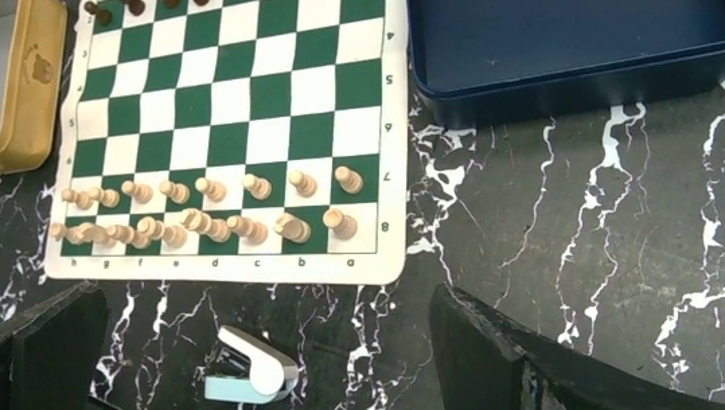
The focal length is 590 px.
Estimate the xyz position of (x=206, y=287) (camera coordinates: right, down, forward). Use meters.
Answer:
(-0.124, 0.065, 0.450)

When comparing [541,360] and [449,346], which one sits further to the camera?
[449,346]

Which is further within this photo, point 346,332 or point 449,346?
point 346,332

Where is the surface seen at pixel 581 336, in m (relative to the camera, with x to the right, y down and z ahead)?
(0.131, 0.080, 0.366)

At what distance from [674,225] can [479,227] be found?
11.2 centimetres

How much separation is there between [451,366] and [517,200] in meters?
0.281

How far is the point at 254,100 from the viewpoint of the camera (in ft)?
1.560

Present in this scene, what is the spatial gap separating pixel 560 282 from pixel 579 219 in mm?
42

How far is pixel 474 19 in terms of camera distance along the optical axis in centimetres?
43.5

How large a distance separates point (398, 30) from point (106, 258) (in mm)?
307

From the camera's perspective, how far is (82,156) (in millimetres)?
519

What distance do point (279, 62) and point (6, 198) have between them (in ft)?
1.020

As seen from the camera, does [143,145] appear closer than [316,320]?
No

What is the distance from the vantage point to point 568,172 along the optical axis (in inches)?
15.45

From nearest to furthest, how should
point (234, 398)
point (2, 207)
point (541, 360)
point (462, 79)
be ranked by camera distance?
point (541, 360) → point (234, 398) → point (462, 79) → point (2, 207)

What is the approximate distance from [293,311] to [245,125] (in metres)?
0.158

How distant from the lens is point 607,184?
0.384 meters

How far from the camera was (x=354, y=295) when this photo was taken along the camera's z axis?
16.27 inches

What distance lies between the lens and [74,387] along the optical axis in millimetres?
122

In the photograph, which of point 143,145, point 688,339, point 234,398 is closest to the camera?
point 688,339

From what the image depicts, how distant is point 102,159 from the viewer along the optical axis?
0.512 meters

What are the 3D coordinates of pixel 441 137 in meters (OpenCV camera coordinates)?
(0.054, -0.047, 0.424)

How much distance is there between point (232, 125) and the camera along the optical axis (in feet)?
1.567
